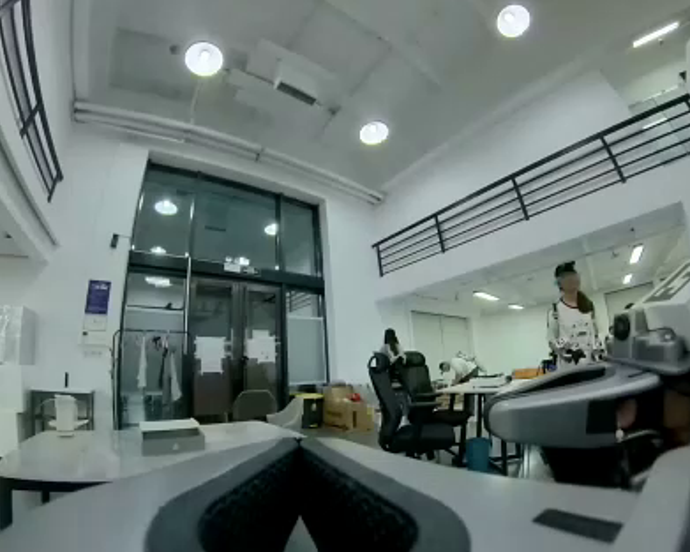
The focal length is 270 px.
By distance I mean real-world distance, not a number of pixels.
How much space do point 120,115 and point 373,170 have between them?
4970 millimetres

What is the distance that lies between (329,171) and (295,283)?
237.0 cm

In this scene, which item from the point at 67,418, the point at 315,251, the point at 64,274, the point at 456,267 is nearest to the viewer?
the point at 67,418

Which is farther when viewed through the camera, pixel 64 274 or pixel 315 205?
pixel 315 205

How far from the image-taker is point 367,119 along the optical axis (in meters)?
4.84

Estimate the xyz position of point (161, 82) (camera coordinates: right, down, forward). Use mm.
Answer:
(-2954, -3498, 3450)

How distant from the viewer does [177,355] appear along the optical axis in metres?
3.10

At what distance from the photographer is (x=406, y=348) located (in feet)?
19.04

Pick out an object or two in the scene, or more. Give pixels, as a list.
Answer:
- small box [173, 434]

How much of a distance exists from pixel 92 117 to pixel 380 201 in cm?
580.3

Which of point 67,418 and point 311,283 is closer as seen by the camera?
point 67,418

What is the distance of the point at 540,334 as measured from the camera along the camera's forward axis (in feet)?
20.80

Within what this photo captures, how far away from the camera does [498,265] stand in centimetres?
403.9

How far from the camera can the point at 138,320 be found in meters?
2.94

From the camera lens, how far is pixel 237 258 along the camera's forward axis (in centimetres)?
425.5

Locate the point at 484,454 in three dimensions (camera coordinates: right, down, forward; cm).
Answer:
(124.0, 145.0, 188.4)

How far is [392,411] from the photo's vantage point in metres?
1.91

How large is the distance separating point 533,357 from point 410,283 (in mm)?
4378
